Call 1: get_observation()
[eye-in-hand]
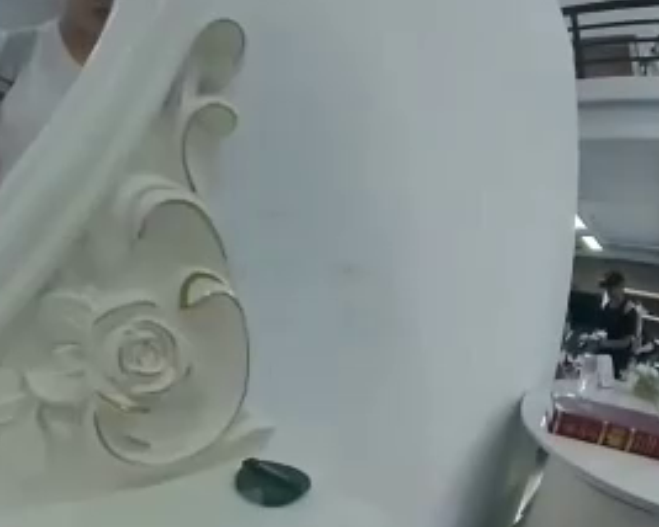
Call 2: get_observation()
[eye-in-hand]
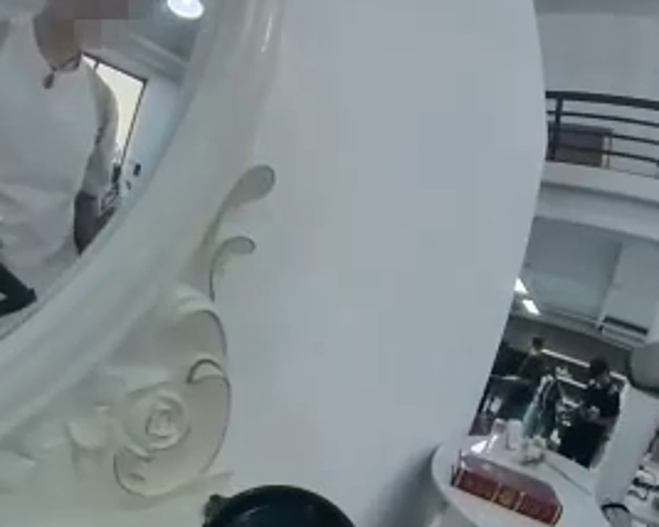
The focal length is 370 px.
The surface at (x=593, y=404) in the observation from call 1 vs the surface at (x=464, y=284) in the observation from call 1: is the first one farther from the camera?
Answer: Yes.
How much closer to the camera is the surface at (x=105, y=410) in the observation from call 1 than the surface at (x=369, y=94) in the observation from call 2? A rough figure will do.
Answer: 30cm.
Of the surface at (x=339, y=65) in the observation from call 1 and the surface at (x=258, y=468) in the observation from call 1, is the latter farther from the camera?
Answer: No.
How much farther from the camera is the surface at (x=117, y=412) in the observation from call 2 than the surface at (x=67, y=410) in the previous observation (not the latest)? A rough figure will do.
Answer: 6cm.
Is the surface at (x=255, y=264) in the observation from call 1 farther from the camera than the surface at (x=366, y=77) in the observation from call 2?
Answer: No.
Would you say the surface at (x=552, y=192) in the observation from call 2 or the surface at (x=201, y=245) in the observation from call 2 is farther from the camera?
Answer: The surface at (x=552, y=192) in the observation from call 2.
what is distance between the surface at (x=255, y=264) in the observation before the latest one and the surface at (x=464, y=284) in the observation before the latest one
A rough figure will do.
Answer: Roughly 41cm.
